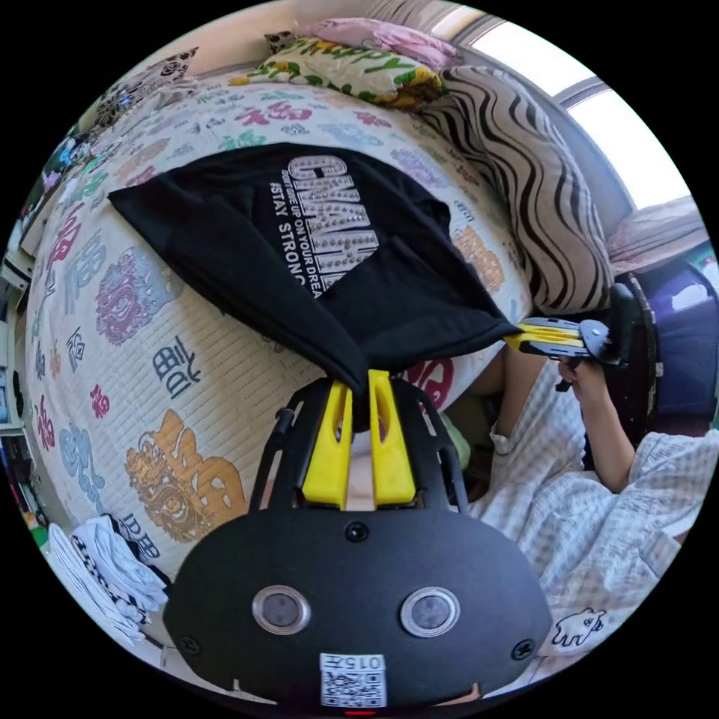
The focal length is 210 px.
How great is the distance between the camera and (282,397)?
1.023ft

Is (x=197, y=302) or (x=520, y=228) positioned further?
(x=520, y=228)

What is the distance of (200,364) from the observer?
0.895 feet

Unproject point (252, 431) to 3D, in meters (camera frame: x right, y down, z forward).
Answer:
(-0.171, 0.101, 0.293)

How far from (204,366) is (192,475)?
0.182 meters

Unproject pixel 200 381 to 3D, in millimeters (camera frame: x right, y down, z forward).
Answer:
(-253, 24, 271)

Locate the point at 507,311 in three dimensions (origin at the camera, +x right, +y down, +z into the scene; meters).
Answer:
(0.431, -0.160, 0.524)

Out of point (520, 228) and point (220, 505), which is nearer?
point (220, 505)

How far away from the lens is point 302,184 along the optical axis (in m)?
0.326

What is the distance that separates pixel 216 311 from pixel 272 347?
0.114m

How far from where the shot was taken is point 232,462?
0.274 m

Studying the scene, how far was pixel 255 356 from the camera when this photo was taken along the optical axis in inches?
11.98

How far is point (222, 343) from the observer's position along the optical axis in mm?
287

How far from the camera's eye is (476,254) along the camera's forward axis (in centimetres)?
50.6

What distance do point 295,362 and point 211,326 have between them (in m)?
0.152

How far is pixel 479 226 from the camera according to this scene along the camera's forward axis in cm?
54.1

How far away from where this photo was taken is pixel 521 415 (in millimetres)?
433

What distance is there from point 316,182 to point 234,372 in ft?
1.346

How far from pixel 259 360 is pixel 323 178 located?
0.404 metres

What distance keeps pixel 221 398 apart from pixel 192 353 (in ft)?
0.287
